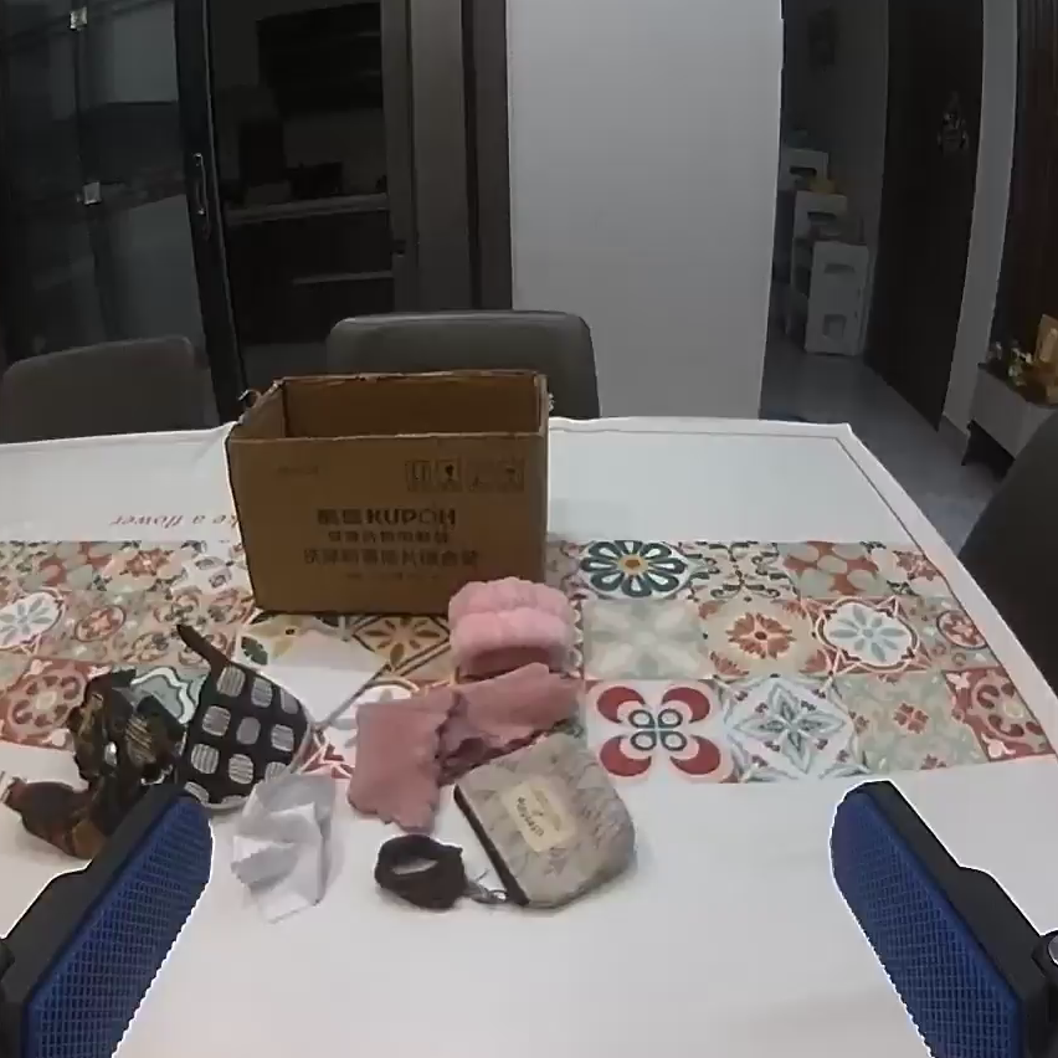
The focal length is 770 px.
is the cardboard box at (381, 492) over 20 inches wide
Reply YES or NO. NO
To grasp the grey pouch at (554, 828), what opening width is needed, in inches? Roughly is fine. 3 inches
